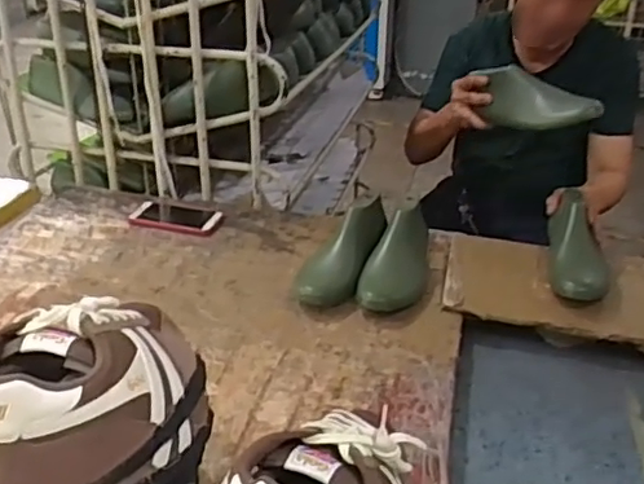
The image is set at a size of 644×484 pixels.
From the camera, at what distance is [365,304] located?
104.4 cm

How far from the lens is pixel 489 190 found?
165.2 cm

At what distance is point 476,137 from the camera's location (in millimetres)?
1647

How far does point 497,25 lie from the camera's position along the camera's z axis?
1.485m

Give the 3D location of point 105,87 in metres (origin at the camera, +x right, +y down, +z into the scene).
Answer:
(-0.407, -0.290, 1.347)

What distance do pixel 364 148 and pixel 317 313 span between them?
1.275 meters

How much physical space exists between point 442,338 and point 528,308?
15.6 centimetres

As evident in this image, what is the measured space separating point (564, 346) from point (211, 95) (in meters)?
0.751

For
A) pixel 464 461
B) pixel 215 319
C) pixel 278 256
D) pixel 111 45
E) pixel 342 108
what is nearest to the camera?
pixel 464 461

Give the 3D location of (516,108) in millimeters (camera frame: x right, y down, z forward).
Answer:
(336, -231, 1237)

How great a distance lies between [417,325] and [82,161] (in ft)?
2.569

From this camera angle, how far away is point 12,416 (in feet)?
1.530

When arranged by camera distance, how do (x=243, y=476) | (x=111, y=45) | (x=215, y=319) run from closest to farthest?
(x=243, y=476) < (x=215, y=319) < (x=111, y=45)

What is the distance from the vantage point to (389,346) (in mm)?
993

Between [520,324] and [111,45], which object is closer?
[520,324]

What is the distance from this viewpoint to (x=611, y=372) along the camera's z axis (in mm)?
1007

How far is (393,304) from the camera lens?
1047mm

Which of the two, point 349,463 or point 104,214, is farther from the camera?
point 104,214

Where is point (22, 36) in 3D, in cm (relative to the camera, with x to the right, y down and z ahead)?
(-56.3, -38.6, 134.9)

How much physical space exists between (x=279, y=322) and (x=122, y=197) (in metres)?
0.515

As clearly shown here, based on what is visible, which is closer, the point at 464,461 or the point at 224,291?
the point at 464,461

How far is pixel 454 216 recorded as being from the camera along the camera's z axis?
1.680m

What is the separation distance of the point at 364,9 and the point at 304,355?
4.305 ft
